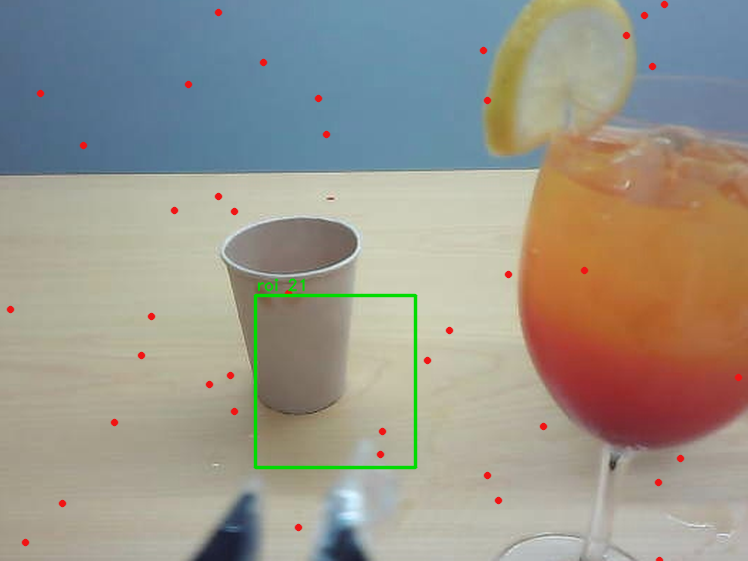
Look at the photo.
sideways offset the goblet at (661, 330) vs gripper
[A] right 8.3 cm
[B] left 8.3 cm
[A]
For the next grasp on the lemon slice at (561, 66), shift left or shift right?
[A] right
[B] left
[A]
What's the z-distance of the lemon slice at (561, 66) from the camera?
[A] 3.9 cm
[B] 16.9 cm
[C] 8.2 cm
[B]
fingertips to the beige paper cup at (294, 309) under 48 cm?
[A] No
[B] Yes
[B]
